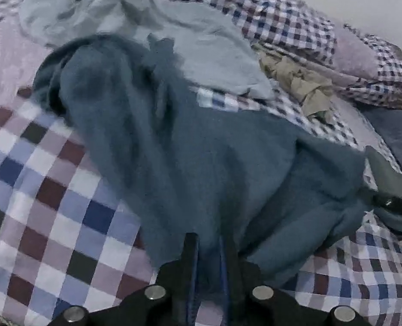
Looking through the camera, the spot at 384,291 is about 29.9 cm away.
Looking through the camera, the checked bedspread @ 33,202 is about 20.7 cm away.
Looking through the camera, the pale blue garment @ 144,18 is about 58.0 cm away.
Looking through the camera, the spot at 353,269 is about 31.5 cm away.
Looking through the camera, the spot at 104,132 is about 23.1 cm away.
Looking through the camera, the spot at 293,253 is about 20.7 cm away.
